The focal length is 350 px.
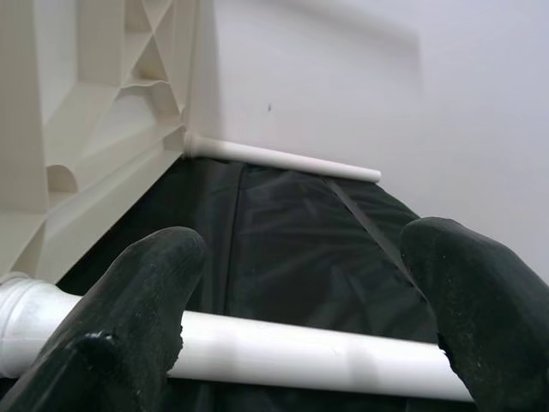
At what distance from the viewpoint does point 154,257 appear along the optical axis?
0.075m

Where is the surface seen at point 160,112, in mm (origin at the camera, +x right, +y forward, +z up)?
(-152, 470, 120)

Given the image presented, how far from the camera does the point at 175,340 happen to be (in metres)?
0.080

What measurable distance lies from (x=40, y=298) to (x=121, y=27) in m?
0.191

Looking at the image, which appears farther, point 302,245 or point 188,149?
point 188,149

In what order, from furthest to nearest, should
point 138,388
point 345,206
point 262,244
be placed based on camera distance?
point 345,206 > point 262,244 > point 138,388

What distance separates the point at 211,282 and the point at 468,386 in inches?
8.35

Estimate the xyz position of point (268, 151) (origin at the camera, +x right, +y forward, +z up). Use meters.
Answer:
(-0.009, 0.630, 0.091)

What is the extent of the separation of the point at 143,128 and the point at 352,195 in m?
0.322

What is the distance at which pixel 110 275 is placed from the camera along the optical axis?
0.222 feet

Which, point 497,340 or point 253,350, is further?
point 253,350

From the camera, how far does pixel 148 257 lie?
7.3cm

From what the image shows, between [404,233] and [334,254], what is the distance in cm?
25.8

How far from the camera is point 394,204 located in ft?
1.757

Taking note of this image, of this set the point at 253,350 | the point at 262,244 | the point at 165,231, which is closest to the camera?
the point at 165,231

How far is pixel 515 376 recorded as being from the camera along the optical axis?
6.0 cm

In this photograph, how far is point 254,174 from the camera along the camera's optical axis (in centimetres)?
57.5

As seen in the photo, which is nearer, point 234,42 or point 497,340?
point 497,340

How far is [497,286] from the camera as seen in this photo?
6.4cm

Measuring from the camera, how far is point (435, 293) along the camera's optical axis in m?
0.085

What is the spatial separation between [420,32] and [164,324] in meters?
0.692

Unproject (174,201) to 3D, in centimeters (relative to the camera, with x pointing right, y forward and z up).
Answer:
(-11.4, 40.2, 0.1)
